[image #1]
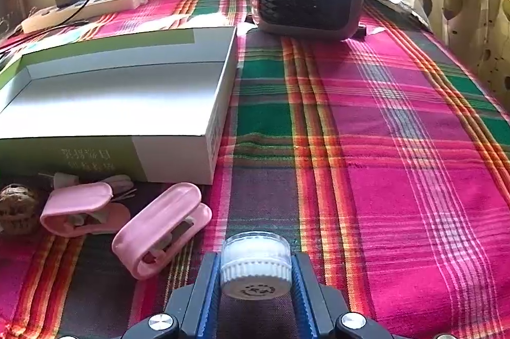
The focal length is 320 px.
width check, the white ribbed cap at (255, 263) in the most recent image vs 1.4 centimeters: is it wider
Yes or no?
yes
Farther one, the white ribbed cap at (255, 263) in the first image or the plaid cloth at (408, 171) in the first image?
plaid cloth
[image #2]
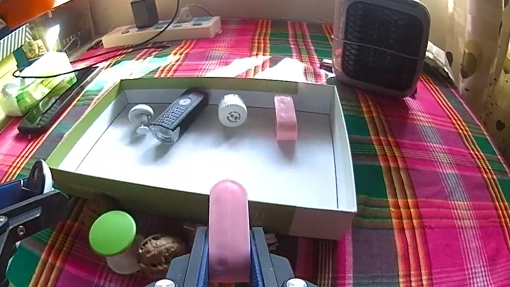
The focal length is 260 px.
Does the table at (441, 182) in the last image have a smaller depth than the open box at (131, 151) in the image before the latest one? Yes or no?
no
